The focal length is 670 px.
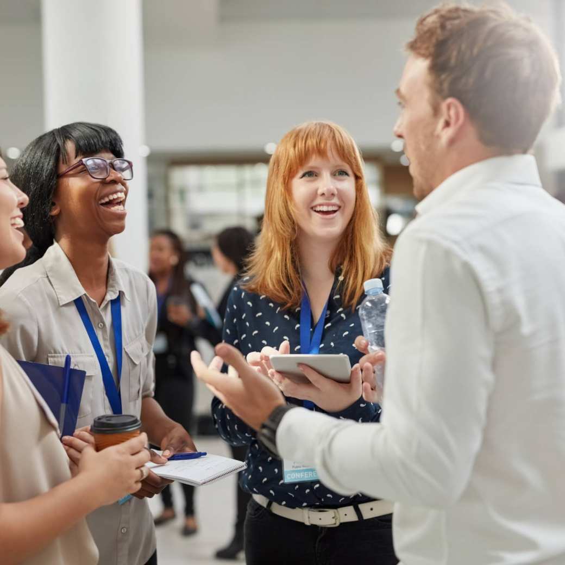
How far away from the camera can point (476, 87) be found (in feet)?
3.52

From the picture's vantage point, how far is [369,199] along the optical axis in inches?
86.0

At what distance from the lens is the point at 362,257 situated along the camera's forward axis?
2.09 metres

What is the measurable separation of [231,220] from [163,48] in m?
2.26

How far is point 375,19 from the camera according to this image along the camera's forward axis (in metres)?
7.89

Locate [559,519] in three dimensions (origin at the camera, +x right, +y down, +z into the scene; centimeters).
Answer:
(44, 38, 107)

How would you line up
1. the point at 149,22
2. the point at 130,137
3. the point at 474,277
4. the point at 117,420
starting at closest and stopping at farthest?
the point at 474,277, the point at 117,420, the point at 130,137, the point at 149,22

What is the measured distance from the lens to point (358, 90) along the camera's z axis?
25.7 feet

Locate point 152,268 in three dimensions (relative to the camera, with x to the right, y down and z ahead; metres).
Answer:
(-1.05, -0.11, 5.39)

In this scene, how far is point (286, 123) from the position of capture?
7.79 m

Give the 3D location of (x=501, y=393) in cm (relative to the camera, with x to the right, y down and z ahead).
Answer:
(34, 17, 104)

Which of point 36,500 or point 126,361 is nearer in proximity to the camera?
point 36,500

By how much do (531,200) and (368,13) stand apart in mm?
7567

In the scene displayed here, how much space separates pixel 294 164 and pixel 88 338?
32.9 inches

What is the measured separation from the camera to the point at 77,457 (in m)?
1.51

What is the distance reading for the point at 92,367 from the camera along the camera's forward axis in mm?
1800

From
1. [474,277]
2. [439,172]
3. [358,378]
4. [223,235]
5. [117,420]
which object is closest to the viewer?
[474,277]

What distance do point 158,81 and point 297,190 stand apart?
6141 mm

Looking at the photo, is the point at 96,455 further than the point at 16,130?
No

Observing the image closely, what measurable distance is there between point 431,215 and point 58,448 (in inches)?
34.0

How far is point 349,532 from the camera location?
5.99ft

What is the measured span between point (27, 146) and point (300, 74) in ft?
20.4

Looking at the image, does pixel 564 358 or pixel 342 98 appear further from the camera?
pixel 342 98
